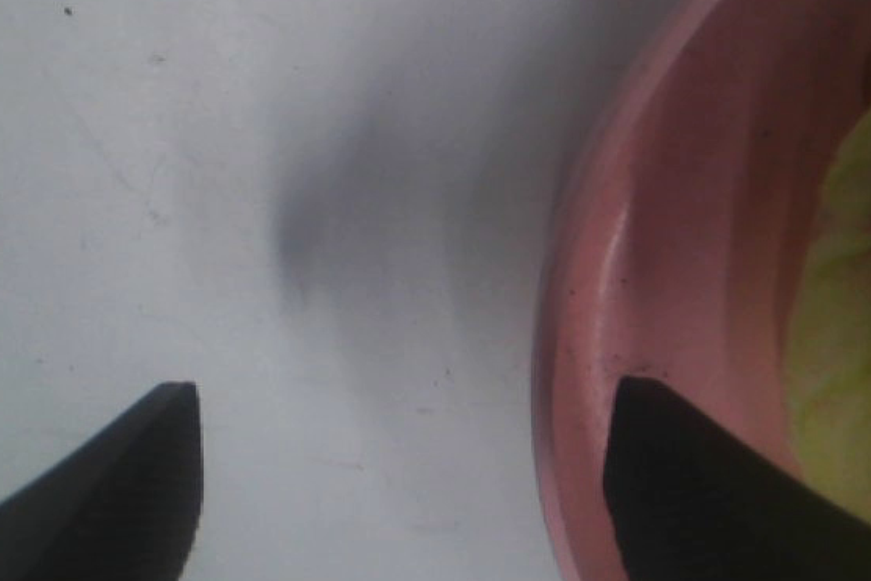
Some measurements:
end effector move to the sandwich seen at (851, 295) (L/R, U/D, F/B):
8cm to the right, then 1cm up, then 2cm forward
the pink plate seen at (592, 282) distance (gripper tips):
6cm
